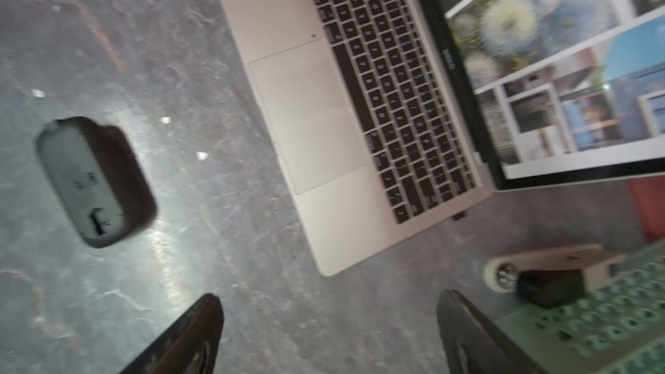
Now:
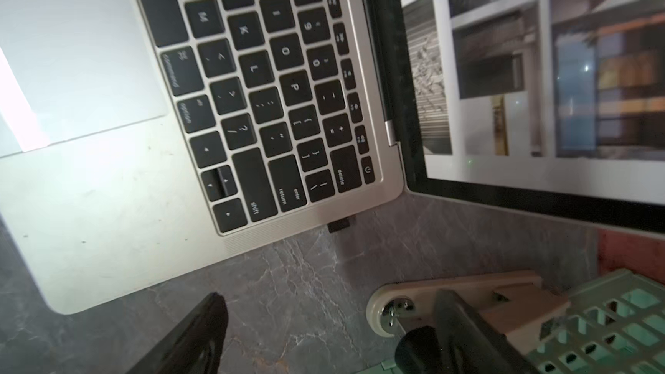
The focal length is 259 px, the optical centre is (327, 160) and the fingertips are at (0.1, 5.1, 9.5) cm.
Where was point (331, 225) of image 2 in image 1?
[455, 216]
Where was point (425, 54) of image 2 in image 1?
[494, 115]
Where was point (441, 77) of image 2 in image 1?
[506, 125]
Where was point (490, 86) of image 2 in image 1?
[535, 125]
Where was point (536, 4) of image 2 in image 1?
[547, 90]
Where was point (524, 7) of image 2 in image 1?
[542, 92]
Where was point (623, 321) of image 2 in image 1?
out of view
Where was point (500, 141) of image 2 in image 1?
[546, 150]
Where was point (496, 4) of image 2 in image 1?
[528, 91]
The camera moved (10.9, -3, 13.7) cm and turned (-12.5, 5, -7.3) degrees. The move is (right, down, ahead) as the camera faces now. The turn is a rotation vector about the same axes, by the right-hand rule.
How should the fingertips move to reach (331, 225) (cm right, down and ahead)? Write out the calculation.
In image 1: (455, 216)
Lens distortion: small
With the camera's turn undone = (455, 216) rotated by (12.5, -5, 7.3) degrees = (421, 171)
Shift in x = 421 − 331 = 90 px
Pixels from centre = 421 − 327 = 94 px
Depth = (focal length × move right − pixels from centre × move ahead) / shift = (259 × 10.9 − 94 × 13.7) / 90 = (2823.1 − 1287.8) / 90 = 1535.3 / 90 = 17.1 cm
Right of the camera ≈ 0.3 cm
Down from the camera ≈ 4.0 cm
From the fingertips = (right, down, depth) − fingertips = (0.3, 4.0, 17.1) − (0.1, 5.1, 9.5) = (0.2, -1.1, 7.6) cm
Between the fingers? no
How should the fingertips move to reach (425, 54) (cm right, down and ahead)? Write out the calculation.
In image 1: (494, 115)
Lens distortion: small
With the camera's turn undone = (494, 115) rotated by (12.5, -5, 7.3) degrees = (479, 79)
Shift in x = 479 − 425 = 54 px
Pixels from centre = 479 − 327 = 152 px
Depth = (focal length × move right − pixels from centre × move ahead) / shift = (259 × 10.9 − 152 × 13.7) / 54 = (2823.1 − 2082.4) / 54 = 740.7 / 54 = 13.7 cm
Right of the camera ≈ 5.2 cm
Down from the camera ≈ -5.2 cm
From the fingertips = (right, down, depth) − fingertips = (5.2, -5.2, 13.7) − (0.1, 5.1, 9.5) = (5.1, -10.3, 4.2) cm
Between the fingers? no
